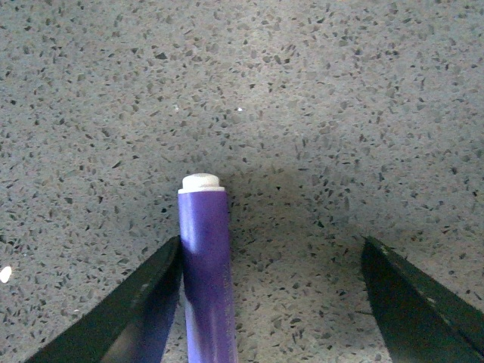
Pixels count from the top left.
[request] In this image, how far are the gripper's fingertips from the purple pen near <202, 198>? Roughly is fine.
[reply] 3 cm
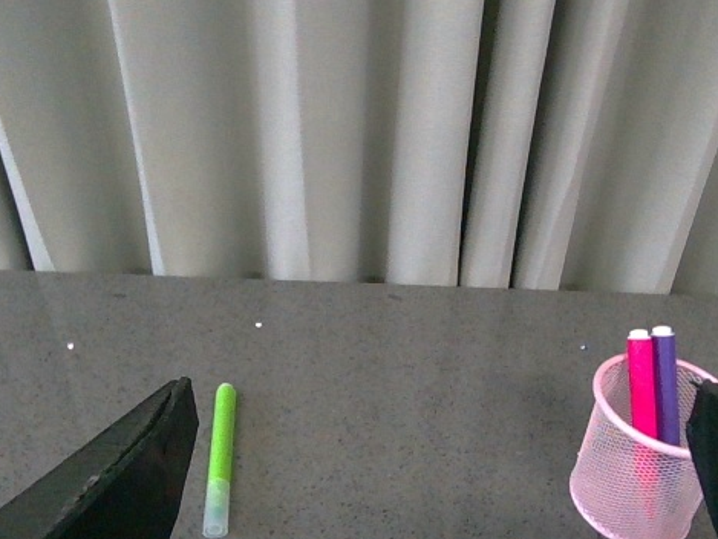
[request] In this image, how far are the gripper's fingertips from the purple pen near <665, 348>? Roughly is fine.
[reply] 32 cm
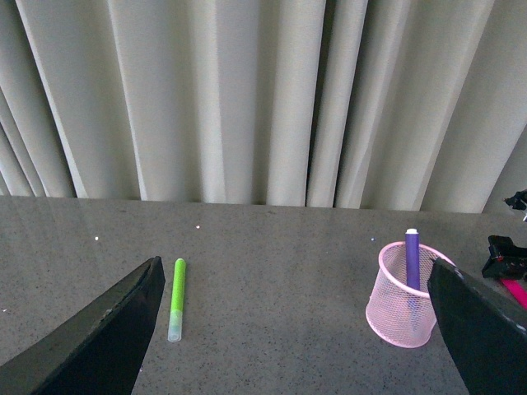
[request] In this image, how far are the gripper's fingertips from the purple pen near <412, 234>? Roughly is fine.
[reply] 34 cm
